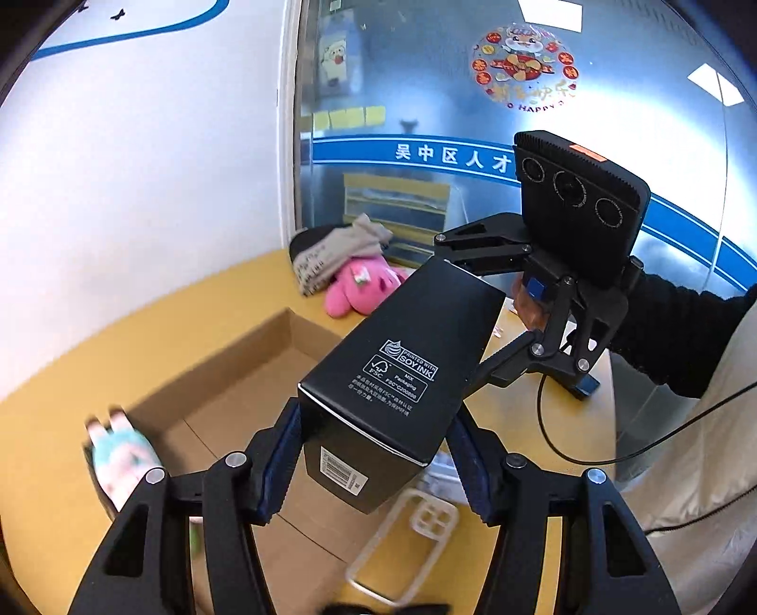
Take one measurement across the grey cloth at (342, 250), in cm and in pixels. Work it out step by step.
Physical size ≈ 27.6 cm
Endpoints: (296, 277), (384, 226)
Apparent size = √((384 − 296)² + (277 − 226)²) = 102 px
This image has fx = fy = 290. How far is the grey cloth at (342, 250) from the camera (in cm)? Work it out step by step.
Distance from the camera = focal length × physical size ÷ apparent size = 290 × 27.6 ÷ 102 = 78.5 cm
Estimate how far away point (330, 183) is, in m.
1.015
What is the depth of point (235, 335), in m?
0.628
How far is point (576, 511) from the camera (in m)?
0.055
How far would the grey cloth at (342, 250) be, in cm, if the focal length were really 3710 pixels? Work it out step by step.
Distance from the camera = focal length × physical size ÷ apparent size = 3710 × 27.6 ÷ 102 = 1003.9 cm
